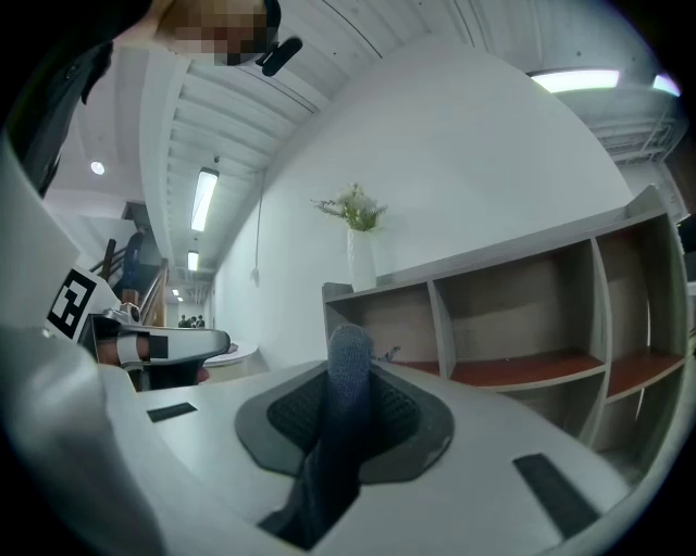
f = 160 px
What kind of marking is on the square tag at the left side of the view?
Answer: A black-and-white fiducial marker pattern.
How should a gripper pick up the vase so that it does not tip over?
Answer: Grip its body gently and keep it upright.
Check whether the spot @ 346,380 lies at a greater depth than the spot at pixel 460,403. Format: JSON
Answer: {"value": true}
Need depth of the spot at pixel 332,365 from the camera. Report lengths in m. Format: JSON
Answer: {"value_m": 0.083}
does the spot at pixel 256,232 sit further than 0.6 metres away from the lens
Format: JSON
Answer: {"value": true}
Tell me how far into the scene the spot at pixel 215,269 sits, measured from the camera. Report lengths in m. Format: JSON
Answer: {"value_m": 3.287}
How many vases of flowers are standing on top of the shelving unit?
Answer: There is one vase of flowers on the shelving unit.
